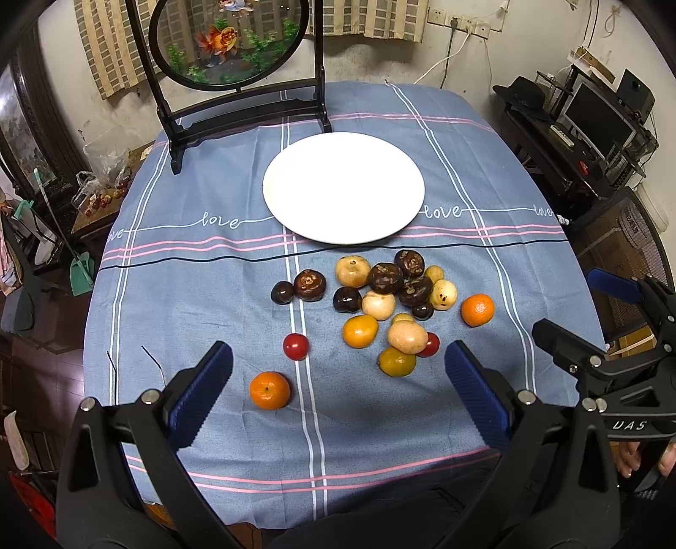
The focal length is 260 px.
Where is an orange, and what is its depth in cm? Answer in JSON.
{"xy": [268, 390], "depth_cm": 25.1}
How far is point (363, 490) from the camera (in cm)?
21.0
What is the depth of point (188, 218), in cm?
38.9
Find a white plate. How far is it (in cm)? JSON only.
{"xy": [341, 187], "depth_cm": 41.9}
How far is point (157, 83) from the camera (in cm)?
32.3
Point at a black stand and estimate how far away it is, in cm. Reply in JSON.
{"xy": [181, 138], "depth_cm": 45.9}
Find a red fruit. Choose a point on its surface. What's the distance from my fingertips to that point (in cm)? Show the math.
Where the fingertips would meet: at (337, 335), depth ~ 13.1 cm
Red fruit: at (296, 346), depth ~ 28.5 cm
Ahead = object depth - fingertip depth = 28.5 - 13.1 = 15.4 cm
Right of the fingertips ~ -4.7 cm
Down from the fingertips ~ 5.5 cm
Distance = sqrt(ahead**2 + right**2 + down**2) = sqrt(15.4**2 + (-4.7)**2 + 5.5**2) = 17.0 cm
